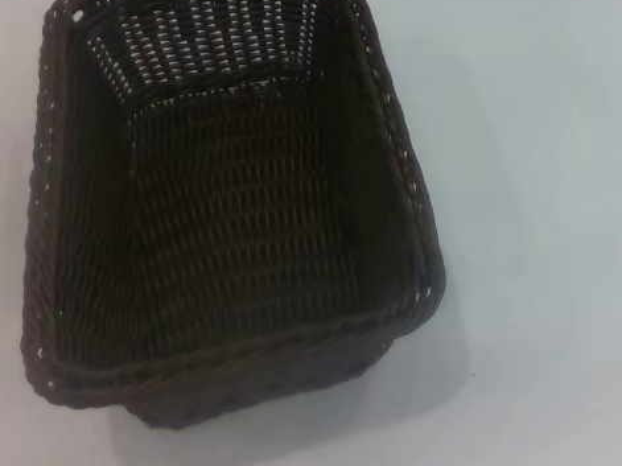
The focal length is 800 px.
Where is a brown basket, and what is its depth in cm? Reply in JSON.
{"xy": [233, 251], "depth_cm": 49.8}
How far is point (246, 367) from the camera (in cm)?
35.7
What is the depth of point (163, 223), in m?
0.513
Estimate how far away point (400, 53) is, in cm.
64.4
